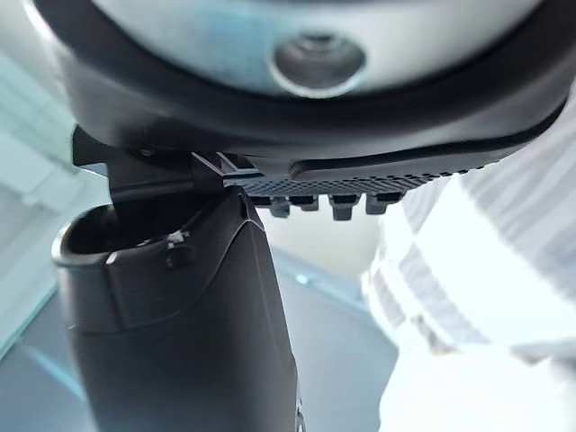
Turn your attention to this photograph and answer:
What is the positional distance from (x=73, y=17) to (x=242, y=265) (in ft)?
0.184

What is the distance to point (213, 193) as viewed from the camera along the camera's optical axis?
0.067 meters

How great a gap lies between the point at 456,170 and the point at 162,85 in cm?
7.3

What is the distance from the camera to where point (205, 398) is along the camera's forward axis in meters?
0.060

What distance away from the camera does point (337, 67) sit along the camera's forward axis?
0.049 m

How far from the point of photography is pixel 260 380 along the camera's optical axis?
73 millimetres

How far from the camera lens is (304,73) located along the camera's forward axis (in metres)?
0.050

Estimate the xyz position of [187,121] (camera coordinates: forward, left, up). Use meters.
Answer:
(0.053, 0.021, 0.019)

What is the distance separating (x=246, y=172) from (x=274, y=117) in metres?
0.030

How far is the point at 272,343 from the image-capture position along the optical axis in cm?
8.1

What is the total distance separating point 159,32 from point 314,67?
2.7 centimetres

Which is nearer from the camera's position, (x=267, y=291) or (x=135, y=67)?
(x=135, y=67)

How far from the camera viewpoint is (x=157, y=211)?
6.1 centimetres

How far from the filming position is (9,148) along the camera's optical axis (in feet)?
4.607

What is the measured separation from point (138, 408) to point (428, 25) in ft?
0.292

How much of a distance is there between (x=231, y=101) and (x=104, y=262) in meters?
0.038

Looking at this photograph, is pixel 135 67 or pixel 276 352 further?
pixel 276 352

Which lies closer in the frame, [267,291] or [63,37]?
[63,37]

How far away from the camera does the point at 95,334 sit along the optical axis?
0.173 feet

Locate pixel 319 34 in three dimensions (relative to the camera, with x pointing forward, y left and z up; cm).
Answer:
(4.3, -0.4, 2.9)

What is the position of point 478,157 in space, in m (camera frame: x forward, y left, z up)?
(0.067, -0.046, 0.015)
